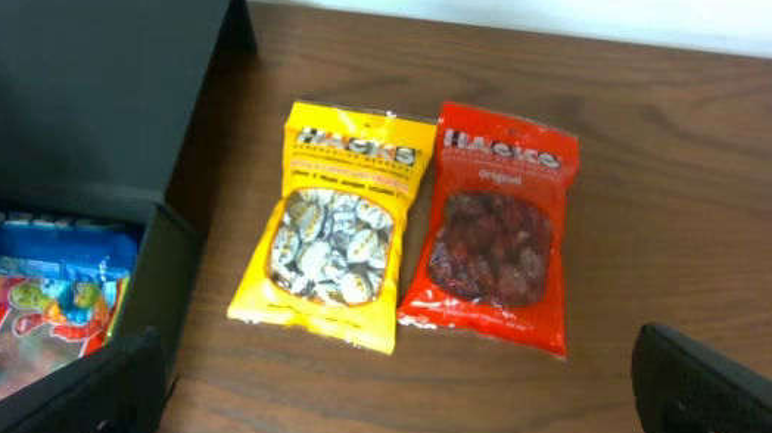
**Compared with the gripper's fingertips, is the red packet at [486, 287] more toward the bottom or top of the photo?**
top

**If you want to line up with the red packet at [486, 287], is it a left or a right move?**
right

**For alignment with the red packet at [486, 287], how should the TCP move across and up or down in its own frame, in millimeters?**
62 mm to the right, 122 mm down

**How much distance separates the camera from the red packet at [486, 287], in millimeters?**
about 318 mm

